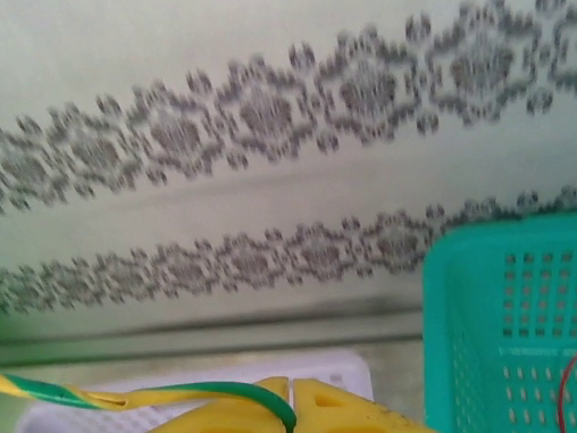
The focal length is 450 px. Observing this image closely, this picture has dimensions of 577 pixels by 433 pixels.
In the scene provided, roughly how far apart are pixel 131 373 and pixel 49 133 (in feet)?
0.79

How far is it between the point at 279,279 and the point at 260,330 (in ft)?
0.23

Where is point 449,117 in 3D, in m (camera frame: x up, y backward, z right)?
(0.056, -0.254, 0.091)

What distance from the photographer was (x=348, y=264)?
14.11 inches

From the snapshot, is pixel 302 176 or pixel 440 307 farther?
pixel 302 176

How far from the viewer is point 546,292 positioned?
0.29m

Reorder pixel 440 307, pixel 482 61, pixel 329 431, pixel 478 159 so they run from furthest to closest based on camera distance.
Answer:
1. pixel 478 159
2. pixel 440 307
3. pixel 482 61
4. pixel 329 431

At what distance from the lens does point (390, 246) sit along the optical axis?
33.8cm

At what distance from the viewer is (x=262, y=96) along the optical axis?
254mm

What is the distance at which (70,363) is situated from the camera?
0.45 m

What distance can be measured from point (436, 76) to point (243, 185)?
13.9 centimetres

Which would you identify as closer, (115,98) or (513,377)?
(115,98)

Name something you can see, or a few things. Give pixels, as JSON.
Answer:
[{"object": "yellow-green cable", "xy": [205, 388]}]

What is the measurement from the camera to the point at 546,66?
22.8cm

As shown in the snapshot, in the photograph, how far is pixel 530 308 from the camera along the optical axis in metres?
0.30

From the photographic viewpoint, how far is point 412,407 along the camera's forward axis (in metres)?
0.32

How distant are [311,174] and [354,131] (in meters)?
0.04

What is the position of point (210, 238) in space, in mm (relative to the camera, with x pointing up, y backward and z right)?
(-17, -348, -61)
